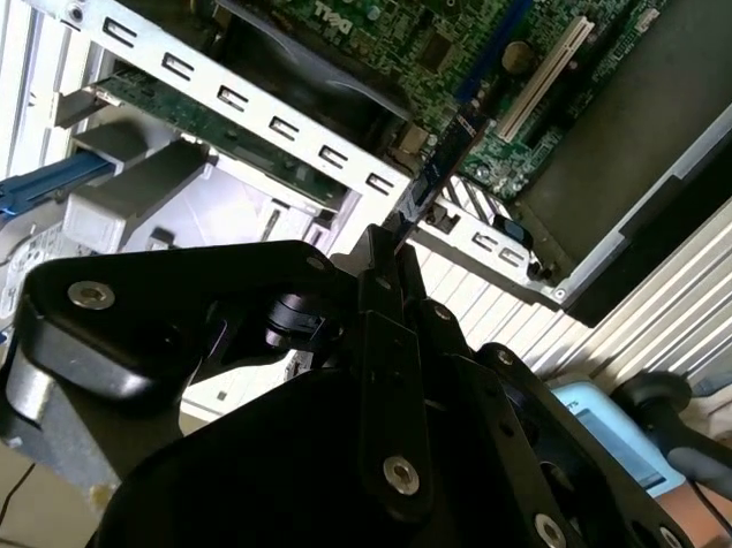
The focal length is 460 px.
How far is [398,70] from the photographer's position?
12.28 inches

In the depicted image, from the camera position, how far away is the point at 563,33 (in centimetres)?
29.7

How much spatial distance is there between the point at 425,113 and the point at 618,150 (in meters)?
0.128

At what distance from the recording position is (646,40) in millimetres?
294

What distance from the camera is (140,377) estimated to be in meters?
0.064

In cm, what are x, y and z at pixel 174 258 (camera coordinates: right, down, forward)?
(-3.7, -0.3, 8.8)

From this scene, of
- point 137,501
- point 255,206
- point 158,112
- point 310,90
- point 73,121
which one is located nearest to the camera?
point 137,501

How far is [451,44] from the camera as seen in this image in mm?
302

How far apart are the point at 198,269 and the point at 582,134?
30.5cm

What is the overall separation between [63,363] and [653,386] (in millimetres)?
525

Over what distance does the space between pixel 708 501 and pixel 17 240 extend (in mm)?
571

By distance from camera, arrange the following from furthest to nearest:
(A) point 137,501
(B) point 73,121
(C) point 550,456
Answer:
(B) point 73,121 > (C) point 550,456 > (A) point 137,501

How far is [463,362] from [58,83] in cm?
23.9

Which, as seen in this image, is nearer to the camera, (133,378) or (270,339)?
(133,378)

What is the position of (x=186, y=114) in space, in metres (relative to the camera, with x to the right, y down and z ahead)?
(-0.112, -0.100, 0.282)

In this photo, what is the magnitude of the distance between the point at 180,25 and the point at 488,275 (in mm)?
200

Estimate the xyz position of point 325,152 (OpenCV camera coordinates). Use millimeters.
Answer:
(-16, -49, 183)

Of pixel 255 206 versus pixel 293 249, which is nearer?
pixel 293 249

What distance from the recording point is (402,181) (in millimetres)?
188

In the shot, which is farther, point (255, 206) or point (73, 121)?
point (255, 206)

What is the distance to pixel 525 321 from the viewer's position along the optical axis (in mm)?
426

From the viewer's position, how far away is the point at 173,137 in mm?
345

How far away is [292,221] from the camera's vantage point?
1.227ft
